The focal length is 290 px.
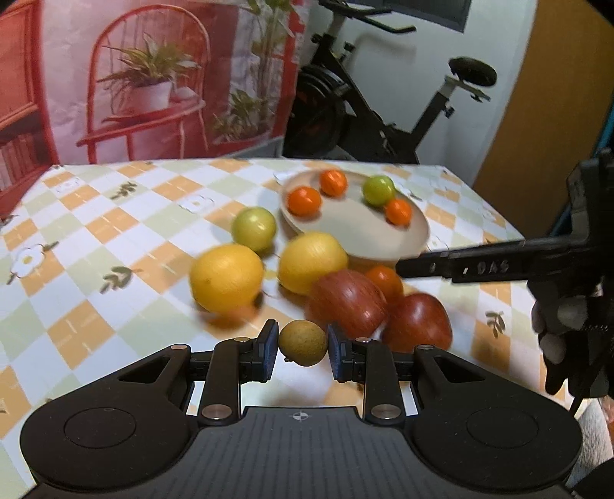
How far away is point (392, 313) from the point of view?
0.691 ft

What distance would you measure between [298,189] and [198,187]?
14.6 centimetres

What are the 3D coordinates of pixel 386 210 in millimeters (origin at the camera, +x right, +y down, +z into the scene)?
(115, -68, 377)

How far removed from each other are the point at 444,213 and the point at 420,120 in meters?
0.82

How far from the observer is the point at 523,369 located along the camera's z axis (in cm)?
23.2

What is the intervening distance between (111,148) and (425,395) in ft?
2.92

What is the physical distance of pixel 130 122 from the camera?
650mm

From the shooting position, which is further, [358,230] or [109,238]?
[358,230]

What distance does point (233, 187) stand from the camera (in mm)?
392

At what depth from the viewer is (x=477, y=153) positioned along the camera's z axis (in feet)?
3.93

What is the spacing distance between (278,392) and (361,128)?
1280 mm

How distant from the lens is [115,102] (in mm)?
570

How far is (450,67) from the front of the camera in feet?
2.66

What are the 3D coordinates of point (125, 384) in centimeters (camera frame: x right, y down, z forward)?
(-4.9, 3.5, 6.4)

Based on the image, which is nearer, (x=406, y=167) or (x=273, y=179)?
(x=273, y=179)

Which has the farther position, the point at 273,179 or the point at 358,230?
the point at 273,179

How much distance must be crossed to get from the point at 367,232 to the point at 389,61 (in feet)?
4.40

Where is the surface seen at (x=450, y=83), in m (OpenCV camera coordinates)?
(0.596, -0.708, 0.879)

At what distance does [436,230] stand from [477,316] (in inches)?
6.26

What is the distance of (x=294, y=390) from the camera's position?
20.2 centimetres

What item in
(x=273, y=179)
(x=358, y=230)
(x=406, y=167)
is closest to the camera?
(x=358, y=230)

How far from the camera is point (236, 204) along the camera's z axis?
362mm

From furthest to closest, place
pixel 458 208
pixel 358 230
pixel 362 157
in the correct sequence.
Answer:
pixel 362 157, pixel 458 208, pixel 358 230
